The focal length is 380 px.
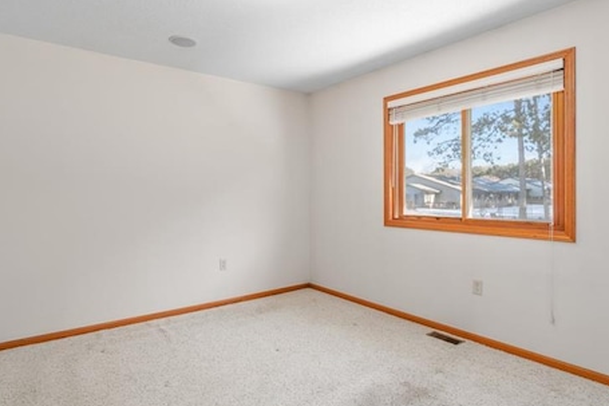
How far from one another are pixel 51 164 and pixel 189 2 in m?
1.74

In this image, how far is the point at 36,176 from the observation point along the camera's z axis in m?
3.01

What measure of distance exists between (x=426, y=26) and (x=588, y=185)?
151cm

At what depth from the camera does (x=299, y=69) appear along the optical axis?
3.68 metres

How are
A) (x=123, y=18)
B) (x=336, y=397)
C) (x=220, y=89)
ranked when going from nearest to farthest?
(x=336, y=397) → (x=123, y=18) → (x=220, y=89)

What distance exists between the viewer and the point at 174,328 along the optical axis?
3.27m

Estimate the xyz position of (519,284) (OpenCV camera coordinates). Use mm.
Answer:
(1507, 568, 2676)

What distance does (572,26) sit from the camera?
2.38 m

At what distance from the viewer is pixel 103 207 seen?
3.31m

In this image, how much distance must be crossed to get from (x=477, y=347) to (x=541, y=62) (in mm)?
2035

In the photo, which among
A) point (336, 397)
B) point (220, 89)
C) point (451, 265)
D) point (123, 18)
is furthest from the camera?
point (220, 89)

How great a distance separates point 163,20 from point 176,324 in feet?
8.01

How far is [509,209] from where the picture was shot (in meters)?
2.85

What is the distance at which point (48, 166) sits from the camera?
306 cm

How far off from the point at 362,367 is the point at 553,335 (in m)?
1.26

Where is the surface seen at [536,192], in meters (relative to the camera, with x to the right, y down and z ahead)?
(1.63, -0.08, 2.67)

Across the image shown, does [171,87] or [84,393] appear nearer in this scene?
[84,393]

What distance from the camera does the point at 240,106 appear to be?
4.09 metres

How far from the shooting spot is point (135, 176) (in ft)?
11.4

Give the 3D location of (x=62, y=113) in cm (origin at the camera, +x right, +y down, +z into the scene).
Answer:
(-196, -73, 311)

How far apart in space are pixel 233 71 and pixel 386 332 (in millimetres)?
2787

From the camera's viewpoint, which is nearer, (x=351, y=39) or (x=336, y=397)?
(x=336, y=397)

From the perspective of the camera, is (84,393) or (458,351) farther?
(458,351)
